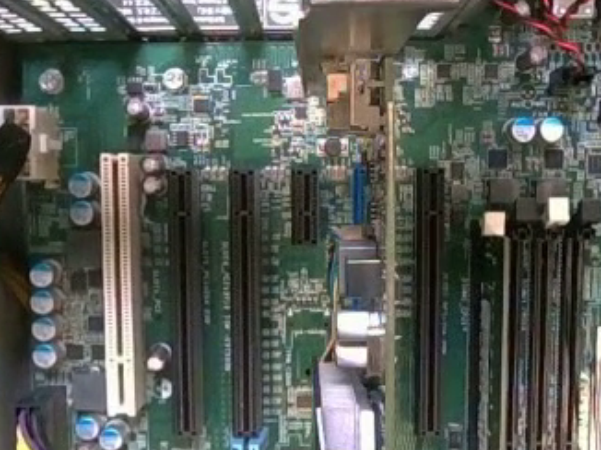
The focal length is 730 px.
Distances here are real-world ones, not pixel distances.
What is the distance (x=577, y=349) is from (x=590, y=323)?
0.034ft

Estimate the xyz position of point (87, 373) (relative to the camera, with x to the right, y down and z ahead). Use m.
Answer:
(-0.071, 0.050, 0.242)

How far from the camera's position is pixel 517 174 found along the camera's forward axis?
0.798ft

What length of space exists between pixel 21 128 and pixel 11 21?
3.6 cm

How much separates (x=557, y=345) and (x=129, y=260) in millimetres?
145

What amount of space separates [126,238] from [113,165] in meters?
0.024

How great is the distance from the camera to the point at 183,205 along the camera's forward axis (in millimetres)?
238

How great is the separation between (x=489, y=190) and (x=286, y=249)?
0.230 feet

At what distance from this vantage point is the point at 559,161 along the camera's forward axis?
0.242 m

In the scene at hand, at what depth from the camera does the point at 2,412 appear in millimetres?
236

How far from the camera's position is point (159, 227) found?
0.244 m

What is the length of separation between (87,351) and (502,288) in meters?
0.142

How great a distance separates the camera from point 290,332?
0.808ft

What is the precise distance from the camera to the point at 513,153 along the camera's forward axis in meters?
0.243

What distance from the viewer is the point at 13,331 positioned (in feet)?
0.803

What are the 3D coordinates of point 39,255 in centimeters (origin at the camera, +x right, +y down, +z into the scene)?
(-8.8, 1.0, 24.4)

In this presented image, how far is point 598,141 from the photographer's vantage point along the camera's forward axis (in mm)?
243

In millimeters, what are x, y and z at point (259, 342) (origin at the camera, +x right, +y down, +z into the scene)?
(-14, 39, 243)
